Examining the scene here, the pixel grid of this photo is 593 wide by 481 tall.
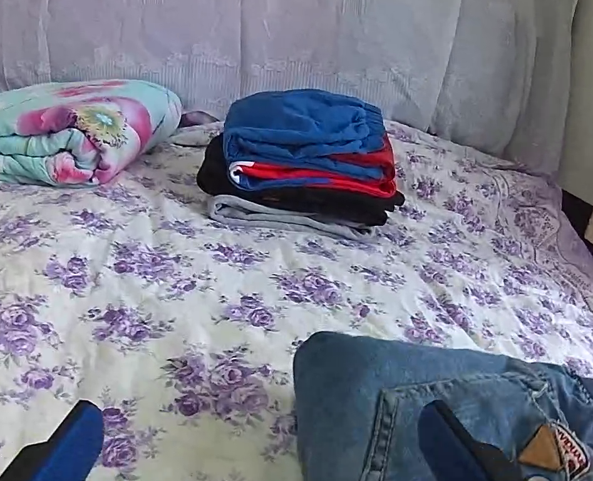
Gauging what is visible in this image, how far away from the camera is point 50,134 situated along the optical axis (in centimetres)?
44.8

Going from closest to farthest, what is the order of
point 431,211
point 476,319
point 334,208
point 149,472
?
1. point 149,472
2. point 476,319
3. point 334,208
4. point 431,211

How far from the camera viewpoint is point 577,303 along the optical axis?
549mm

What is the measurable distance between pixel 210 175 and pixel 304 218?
0.134 m

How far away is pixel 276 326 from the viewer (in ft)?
0.991

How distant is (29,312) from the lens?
220mm

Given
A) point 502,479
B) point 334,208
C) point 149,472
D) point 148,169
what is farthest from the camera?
point 148,169

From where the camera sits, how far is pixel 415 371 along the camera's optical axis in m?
0.183

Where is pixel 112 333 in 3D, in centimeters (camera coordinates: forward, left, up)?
(24.4, 12.9, -6.3)

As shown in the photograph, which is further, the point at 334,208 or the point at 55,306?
the point at 334,208

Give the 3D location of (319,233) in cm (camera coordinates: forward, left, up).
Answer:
(51.1, -3.1, 0.9)

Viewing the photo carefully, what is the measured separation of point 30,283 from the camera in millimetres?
249

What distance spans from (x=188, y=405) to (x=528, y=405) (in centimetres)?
19.2

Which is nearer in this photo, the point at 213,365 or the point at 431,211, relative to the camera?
the point at 213,365

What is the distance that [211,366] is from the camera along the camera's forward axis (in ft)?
0.796

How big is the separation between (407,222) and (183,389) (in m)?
0.550

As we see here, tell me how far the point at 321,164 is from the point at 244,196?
0.347ft

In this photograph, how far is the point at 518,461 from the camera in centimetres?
13.4

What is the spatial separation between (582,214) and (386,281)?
0.815 meters

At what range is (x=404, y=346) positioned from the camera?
0.197m

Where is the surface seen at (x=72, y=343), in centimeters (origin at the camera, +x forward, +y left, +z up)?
(22.3, 15.1, -6.6)

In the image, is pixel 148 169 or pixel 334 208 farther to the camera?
pixel 148 169

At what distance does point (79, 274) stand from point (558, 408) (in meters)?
0.364
